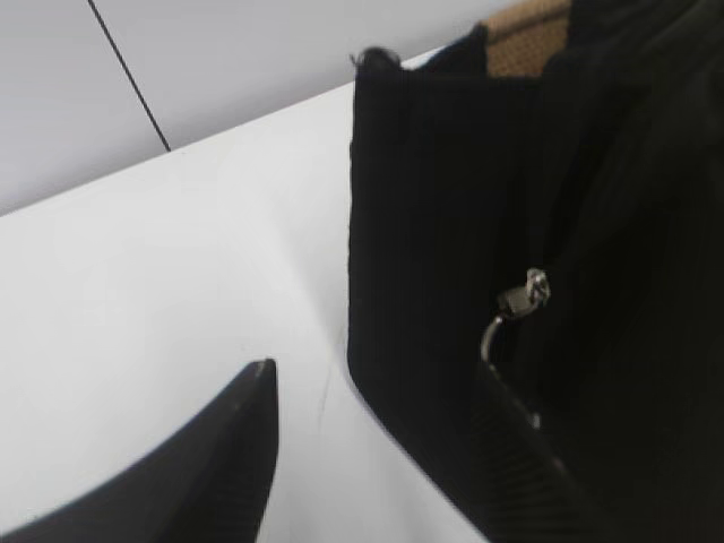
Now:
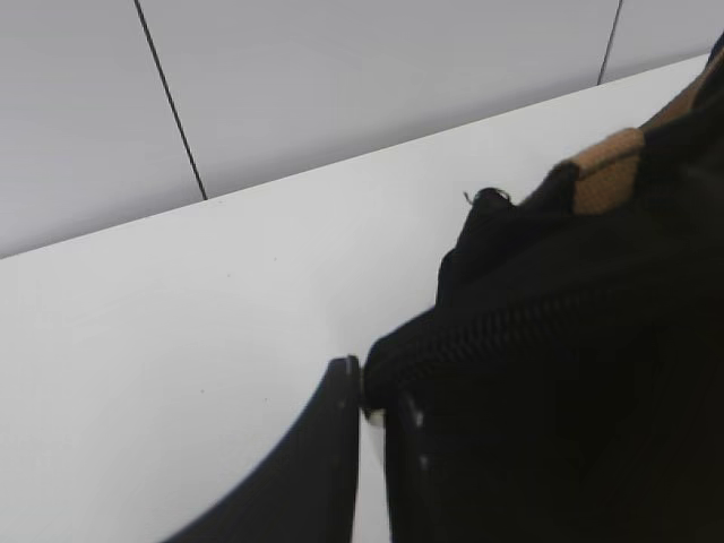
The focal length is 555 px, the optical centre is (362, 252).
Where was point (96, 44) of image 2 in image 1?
out of view
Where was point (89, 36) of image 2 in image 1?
out of view
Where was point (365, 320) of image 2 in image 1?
[337, 259]
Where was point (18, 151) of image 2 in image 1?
out of view
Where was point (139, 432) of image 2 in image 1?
[105, 396]
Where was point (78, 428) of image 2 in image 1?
[40, 398]
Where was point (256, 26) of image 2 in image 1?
out of view
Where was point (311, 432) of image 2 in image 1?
on the gripper
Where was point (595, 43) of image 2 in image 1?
out of view
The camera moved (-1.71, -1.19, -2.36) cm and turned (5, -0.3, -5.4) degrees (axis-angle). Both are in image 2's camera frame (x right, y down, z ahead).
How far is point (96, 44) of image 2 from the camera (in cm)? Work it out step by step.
Match in image 1: out of view, so can't triangulate
Depth ≈ 35.4 cm
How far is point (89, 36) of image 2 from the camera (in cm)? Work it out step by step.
Match in image 1: out of view, so can't triangulate
Depth ≈ 35.0 cm
